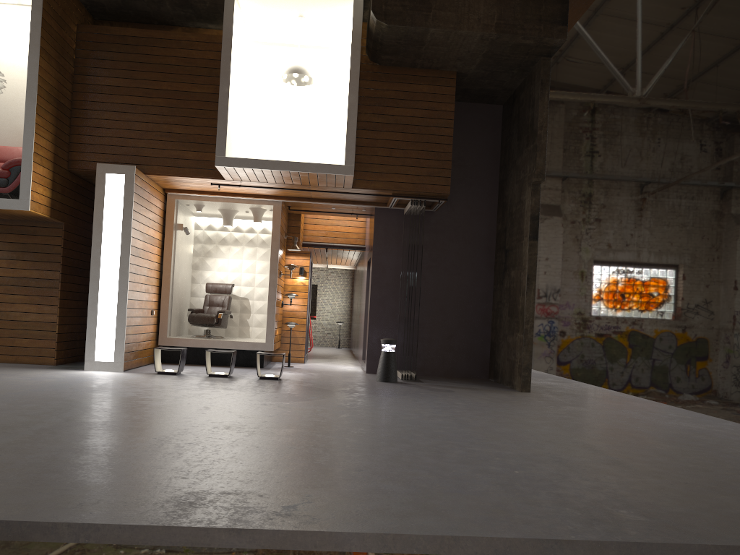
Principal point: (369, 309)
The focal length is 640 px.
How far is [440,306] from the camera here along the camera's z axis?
11734 mm

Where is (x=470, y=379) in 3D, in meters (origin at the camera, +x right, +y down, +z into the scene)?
(1.82, 1.26, 11.63)

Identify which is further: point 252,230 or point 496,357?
point 252,230

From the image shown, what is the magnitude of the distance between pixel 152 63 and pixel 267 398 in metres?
6.00

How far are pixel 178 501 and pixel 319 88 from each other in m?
9.09

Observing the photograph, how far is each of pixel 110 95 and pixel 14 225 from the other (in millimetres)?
2517

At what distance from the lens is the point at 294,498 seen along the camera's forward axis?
11.4ft

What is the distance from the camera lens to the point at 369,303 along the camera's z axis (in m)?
11.7

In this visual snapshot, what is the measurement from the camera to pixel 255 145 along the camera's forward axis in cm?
1094

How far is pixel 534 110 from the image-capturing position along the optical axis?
9.88 metres

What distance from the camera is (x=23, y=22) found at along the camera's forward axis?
9994 millimetres

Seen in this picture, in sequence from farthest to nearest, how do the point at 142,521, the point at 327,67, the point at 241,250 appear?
the point at 241,250
the point at 327,67
the point at 142,521

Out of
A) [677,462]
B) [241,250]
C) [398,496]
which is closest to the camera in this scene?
[398,496]

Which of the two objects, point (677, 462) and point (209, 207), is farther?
point (209, 207)

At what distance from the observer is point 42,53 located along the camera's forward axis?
351 inches

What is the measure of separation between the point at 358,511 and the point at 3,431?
3.09 m

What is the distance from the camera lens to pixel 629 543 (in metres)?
3.05

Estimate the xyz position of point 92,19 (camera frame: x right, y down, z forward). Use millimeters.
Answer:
(-4606, -4801, 10610)

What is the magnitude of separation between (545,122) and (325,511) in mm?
7998

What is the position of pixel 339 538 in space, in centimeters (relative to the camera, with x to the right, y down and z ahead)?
(-14, 106, 296)

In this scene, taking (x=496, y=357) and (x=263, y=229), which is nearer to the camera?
(x=496, y=357)

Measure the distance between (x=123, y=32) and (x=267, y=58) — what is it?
2302 mm

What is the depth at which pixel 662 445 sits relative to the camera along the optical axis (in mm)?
5752
